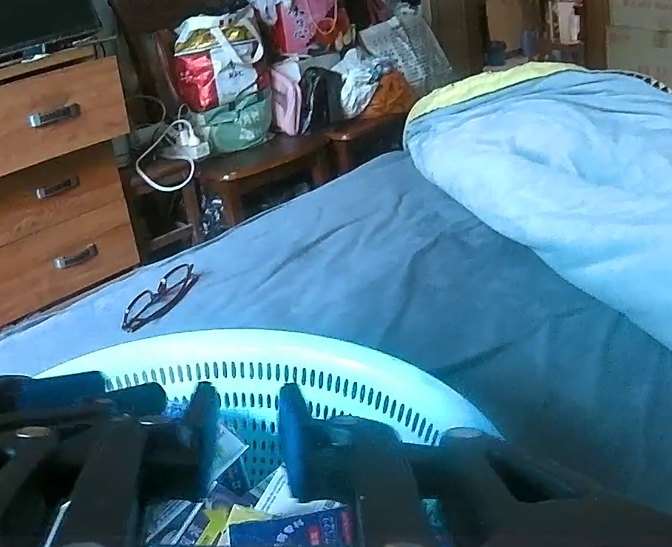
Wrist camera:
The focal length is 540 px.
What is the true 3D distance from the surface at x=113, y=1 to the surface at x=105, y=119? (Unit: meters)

0.623 m

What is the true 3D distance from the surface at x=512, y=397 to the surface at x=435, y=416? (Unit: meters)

0.183 m

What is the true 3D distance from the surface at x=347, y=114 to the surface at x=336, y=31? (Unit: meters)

0.366 m

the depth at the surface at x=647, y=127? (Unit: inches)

30.4 in

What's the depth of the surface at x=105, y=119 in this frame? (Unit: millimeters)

1154 mm

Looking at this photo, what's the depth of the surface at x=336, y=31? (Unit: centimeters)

189.7 cm

